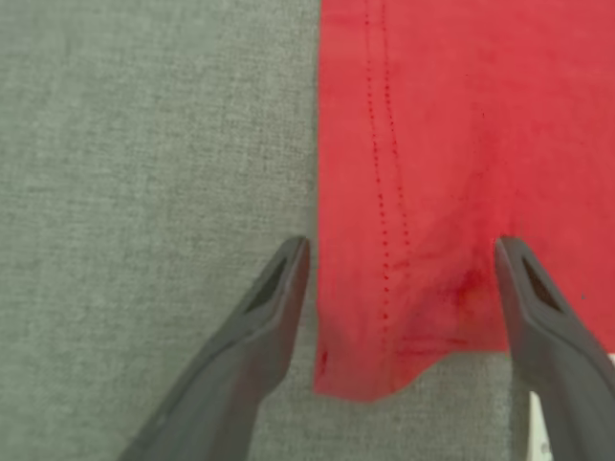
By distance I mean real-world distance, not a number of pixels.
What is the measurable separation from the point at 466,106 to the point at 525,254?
4.3 centimetres

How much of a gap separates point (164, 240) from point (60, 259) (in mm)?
22

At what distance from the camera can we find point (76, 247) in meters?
0.11

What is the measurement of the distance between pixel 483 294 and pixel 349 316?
33 mm

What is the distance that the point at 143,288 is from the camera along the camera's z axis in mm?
111

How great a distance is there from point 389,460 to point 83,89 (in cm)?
11.2

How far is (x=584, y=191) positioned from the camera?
10.8 cm

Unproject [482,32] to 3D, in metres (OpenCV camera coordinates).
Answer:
(0.049, -0.057, 0.123)

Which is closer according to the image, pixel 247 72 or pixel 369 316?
pixel 369 316

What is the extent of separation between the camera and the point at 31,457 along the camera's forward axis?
0.341 ft

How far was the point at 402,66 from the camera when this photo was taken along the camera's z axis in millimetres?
116

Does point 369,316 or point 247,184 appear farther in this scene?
point 247,184

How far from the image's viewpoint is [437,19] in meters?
0.12

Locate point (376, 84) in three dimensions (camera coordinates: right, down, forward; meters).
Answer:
(0.017, -0.037, 0.114)

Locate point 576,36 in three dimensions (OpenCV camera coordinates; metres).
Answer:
(0.080, -0.059, 0.125)

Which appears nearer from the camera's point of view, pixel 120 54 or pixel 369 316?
pixel 369 316

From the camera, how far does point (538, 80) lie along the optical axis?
4.74 inches

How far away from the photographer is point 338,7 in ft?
0.41

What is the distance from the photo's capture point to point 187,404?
0.232 ft

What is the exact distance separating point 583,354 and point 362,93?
0.253ft

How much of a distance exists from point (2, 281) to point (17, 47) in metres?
0.06
